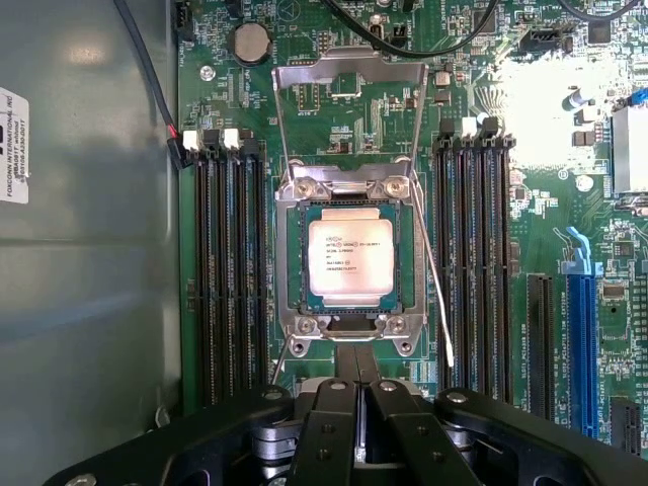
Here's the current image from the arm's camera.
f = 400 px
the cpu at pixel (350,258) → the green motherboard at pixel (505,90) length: 11.9 cm
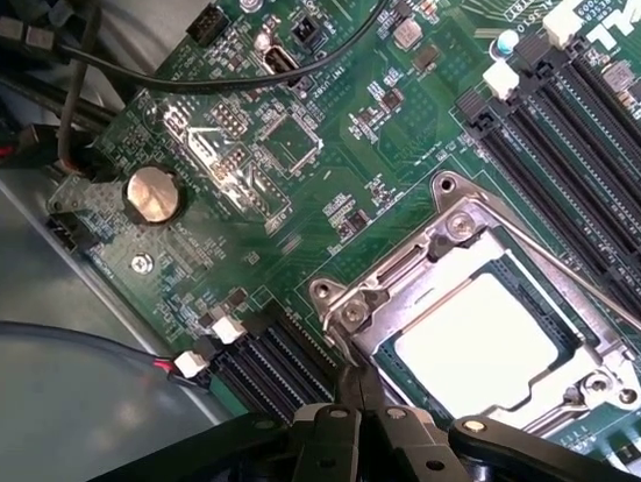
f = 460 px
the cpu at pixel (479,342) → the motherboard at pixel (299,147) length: 8.9 cm
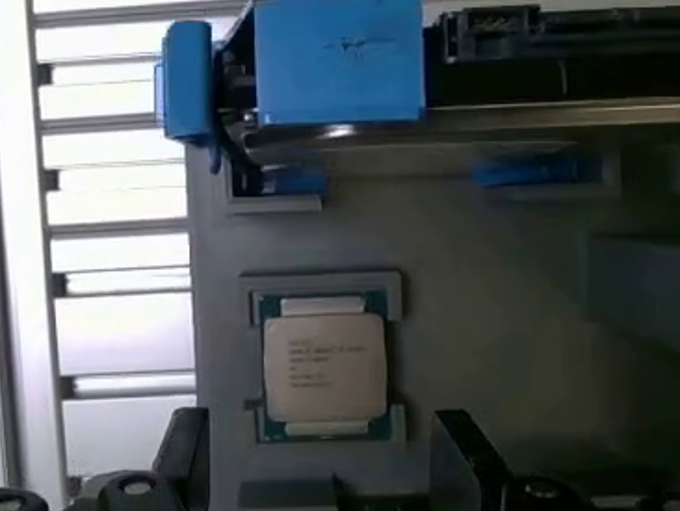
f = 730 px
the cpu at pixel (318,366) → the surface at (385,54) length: 16.1 cm
